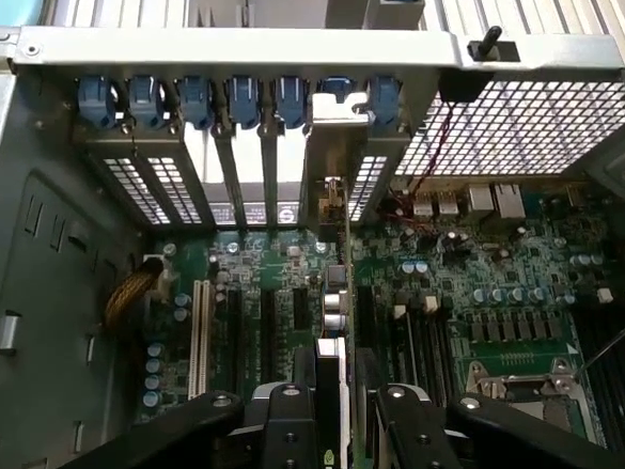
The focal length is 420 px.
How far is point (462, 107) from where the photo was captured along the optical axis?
20.1cm

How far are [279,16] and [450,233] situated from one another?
250mm

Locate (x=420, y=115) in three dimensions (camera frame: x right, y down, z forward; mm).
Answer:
(52, -57, 202)

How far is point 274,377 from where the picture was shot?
25.2cm

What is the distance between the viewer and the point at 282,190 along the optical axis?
0.890 ft

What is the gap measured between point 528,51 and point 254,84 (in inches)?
4.25

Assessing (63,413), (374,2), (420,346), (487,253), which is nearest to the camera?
(63,413)

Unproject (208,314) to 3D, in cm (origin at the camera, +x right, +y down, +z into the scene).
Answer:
(-6.3, 4.9, 25.3)

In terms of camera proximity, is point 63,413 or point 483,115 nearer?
point 63,413

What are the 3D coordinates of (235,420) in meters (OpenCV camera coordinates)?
(-0.018, 0.043, 0.097)

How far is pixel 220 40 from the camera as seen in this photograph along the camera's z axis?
150mm

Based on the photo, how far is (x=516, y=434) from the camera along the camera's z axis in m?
0.088

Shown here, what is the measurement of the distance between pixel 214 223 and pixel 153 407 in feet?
0.380

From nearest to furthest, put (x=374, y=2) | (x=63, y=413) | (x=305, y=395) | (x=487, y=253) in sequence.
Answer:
1. (x=305, y=395)
2. (x=63, y=413)
3. (x=487, y=253)
4. (x=374, y=2)

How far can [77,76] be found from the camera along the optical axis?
0.167 meters

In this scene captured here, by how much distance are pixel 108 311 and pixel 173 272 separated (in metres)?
0.073

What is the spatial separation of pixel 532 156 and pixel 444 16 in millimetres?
224

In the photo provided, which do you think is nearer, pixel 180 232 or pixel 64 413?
pixel 64 413

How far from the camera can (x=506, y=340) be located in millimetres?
265

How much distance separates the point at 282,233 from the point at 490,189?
0.466 feet

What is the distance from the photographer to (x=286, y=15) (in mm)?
378

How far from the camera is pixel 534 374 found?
262 mm
